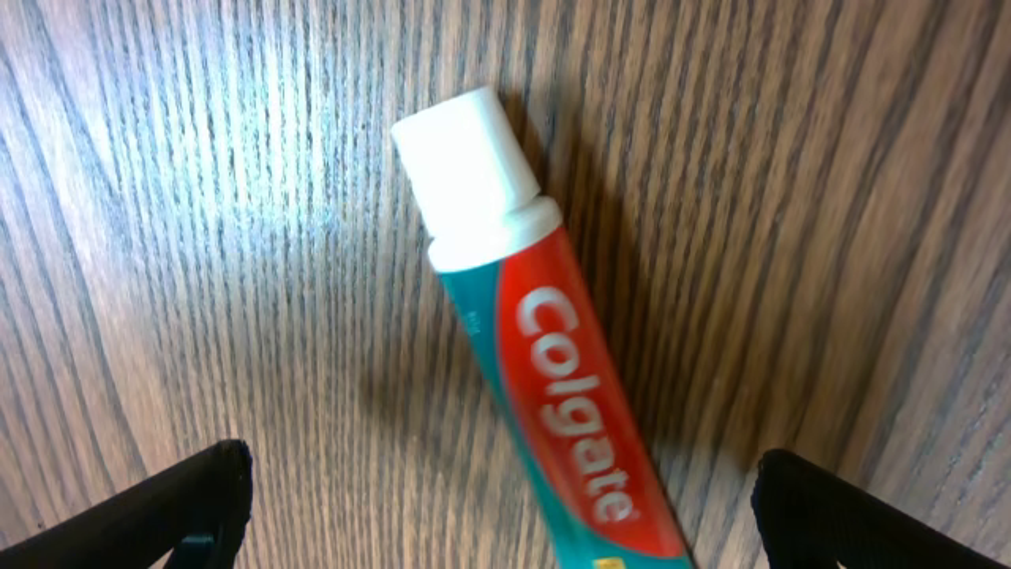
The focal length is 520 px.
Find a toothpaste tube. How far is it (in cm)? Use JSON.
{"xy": [499, 252], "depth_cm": 8.2}
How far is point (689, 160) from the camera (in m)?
0.08
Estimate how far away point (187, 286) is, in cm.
11.2
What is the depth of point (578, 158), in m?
0.09
